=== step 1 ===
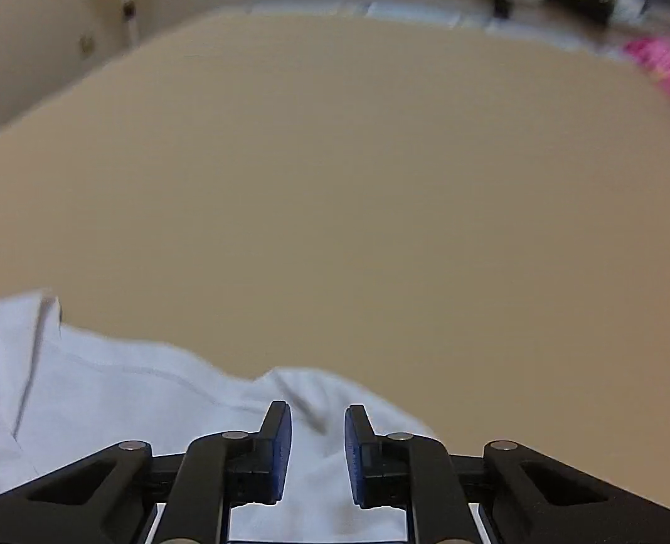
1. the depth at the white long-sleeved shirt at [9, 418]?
238mm
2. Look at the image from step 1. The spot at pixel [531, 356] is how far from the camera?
311mm
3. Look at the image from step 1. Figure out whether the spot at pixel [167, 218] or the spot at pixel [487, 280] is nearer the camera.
The spot at pixel [487, 280]
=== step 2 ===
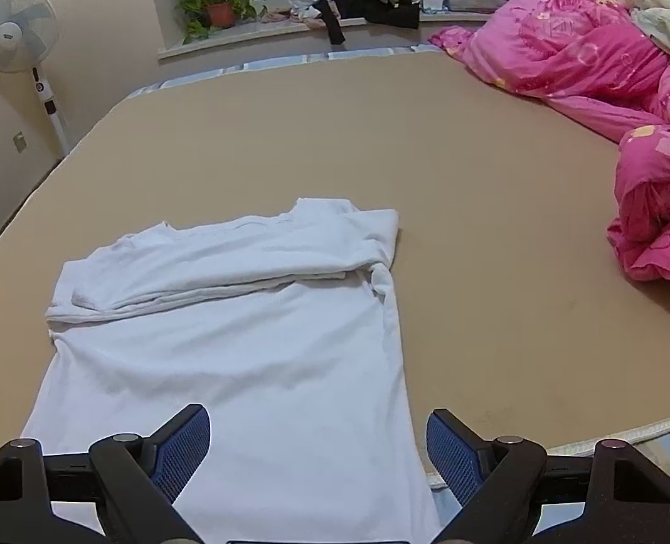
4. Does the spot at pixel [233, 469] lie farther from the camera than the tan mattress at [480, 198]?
No
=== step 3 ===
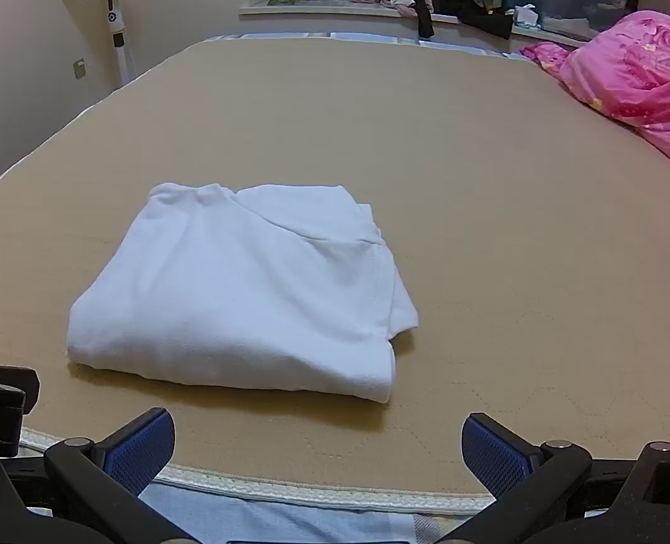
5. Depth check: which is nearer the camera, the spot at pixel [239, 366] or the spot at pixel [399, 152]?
The spot at pixel [239, 366]
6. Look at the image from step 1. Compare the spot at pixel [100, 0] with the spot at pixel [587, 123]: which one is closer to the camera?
The spot at pixel [587, 123]
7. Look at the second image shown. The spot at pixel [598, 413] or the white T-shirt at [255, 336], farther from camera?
The white T-shirt at [255, 336]
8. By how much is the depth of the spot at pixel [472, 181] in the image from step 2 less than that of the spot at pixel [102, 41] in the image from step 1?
943mm
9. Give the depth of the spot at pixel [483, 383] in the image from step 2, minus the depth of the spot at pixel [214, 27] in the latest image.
-1598mm
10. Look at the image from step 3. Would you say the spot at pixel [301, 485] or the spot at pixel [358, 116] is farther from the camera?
The spot at pixel [358, 116]
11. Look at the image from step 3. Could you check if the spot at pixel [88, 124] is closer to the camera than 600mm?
No
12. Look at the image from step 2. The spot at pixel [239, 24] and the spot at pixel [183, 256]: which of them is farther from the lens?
The spot at pixel [239, 24]
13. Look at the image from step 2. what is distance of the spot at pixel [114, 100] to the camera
2147mm
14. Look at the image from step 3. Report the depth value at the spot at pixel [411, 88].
1018mm
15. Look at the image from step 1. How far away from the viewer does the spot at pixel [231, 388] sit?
283mm
